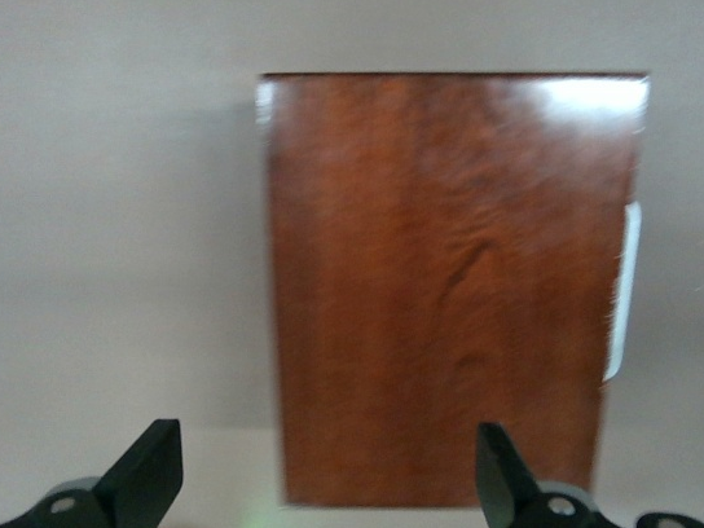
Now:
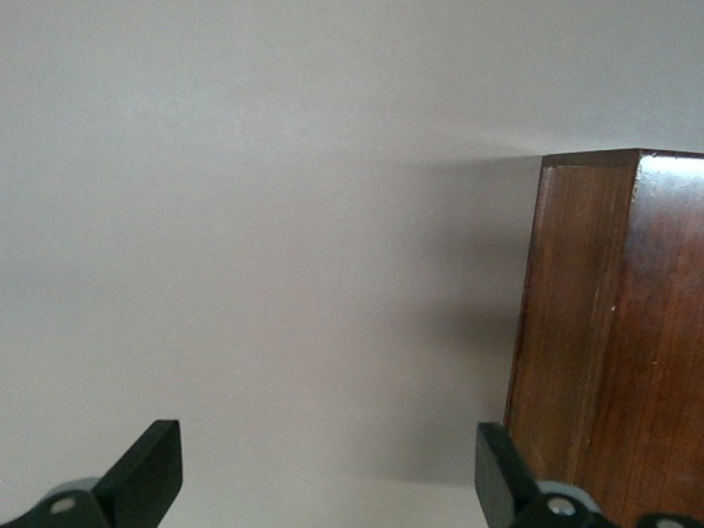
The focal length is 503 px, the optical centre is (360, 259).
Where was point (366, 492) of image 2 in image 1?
[193, 441]
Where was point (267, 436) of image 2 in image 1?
[88, 397]
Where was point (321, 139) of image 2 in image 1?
[78, 99]
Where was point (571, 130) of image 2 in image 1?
[323, 63]
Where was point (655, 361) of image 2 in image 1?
[320, 289]
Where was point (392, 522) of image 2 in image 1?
[223, 466]
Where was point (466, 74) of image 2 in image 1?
[208, 15]
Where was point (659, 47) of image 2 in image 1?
out of view
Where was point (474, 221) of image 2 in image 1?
[243, 168]
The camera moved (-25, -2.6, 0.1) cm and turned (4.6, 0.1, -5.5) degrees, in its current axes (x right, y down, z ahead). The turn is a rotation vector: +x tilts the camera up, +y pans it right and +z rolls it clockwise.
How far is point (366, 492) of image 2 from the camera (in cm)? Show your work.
Same point in image 1: (193, 441)
Lens distortion: small
Without the rotation = (193, 441) rotated by (-4.6, -0.1, 5.5) degrees = (167, 470)
Parallax in x = 167 - 366 = -199 px
Pixels from centre = 167 - 360 = -193 px
Depth = (focal length × move right - pixels from centre × move ahead) / parallax = (503 × (-25) - (-193) × 0.1) / (-199) = (-12575 - (-19.3)) / (-199) = -12555.7 / (-199) = 63.1 cm
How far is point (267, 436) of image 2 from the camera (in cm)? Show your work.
Same point in image 1: (88, 397)
Lens distortion: small
Without the rotation = (88, 397) rotated by (-4.6, -0.1, 5.5) degrees = (66, 414)
Parallax in x = 66 - 267 = -201 px
Pixels from centre = 66 - 360 = -294 px
Depth = (focal length × move right - pixels from centre × move ahead) / parallax = (503 × (-25) - (-294) × 0.1) / (-201) = (-12575 - (-29.4)) / (-201) = -12545.6 / (-201) = 62.4 cm
